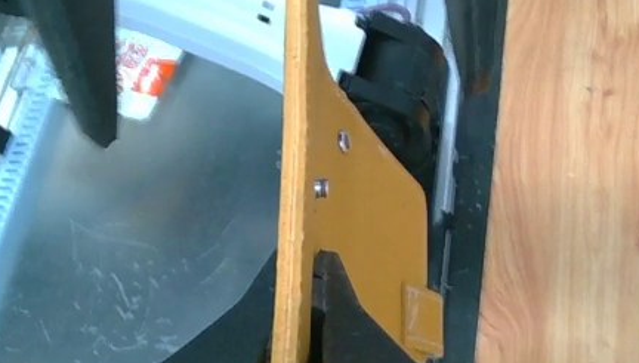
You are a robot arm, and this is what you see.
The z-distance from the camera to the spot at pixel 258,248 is 0.562 m.
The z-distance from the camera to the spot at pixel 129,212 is 0.628 m.
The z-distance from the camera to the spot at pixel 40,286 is 0.625 m.
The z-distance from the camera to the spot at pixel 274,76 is 0.433 m.
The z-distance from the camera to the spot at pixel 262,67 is 0.429 m.
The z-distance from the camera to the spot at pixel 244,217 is 0.581 m.
